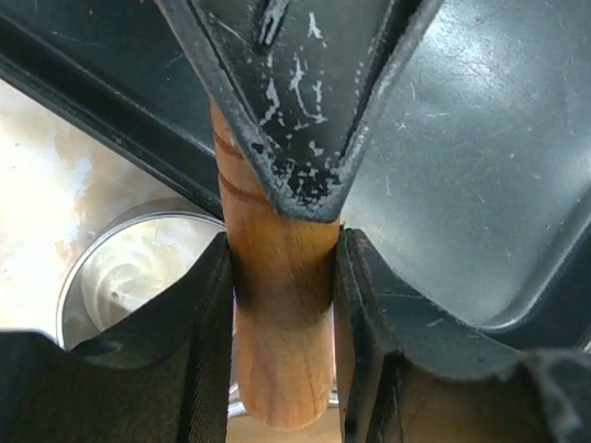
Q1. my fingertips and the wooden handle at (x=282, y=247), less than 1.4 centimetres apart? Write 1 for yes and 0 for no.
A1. 0

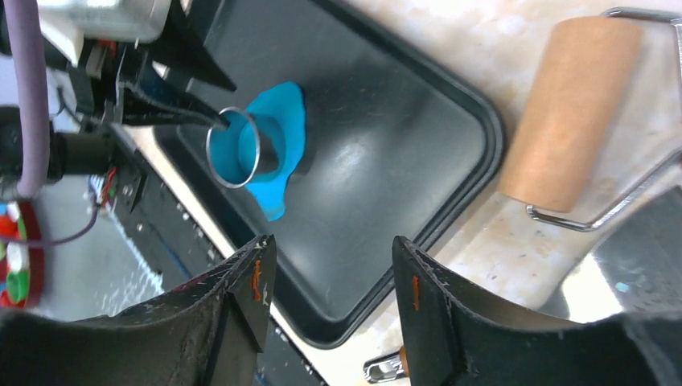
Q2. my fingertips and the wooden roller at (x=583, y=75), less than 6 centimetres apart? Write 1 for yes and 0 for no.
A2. 0

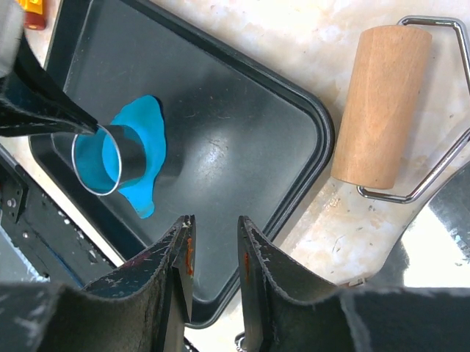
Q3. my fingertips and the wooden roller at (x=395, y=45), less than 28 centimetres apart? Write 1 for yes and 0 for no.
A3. 1

